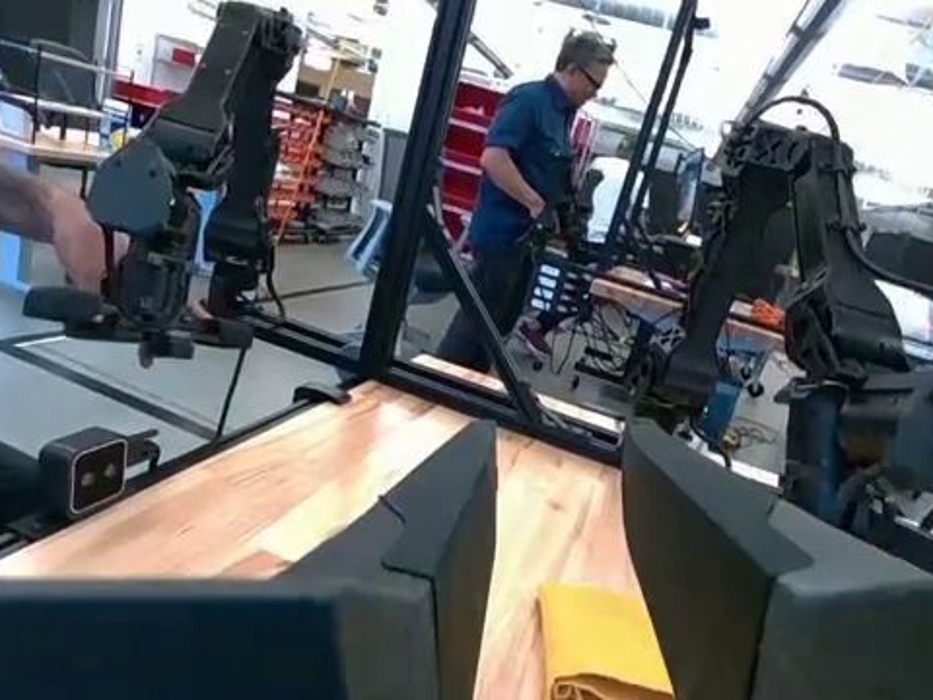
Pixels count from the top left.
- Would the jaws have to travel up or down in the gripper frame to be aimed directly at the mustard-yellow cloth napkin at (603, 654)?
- Down.
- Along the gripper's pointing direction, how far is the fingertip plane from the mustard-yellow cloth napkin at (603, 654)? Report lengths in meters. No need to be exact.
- Approximately 0.22 meters.
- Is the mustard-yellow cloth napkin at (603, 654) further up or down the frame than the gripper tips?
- Down.
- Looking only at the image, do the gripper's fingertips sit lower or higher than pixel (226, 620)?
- Higher.
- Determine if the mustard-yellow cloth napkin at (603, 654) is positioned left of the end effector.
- No.
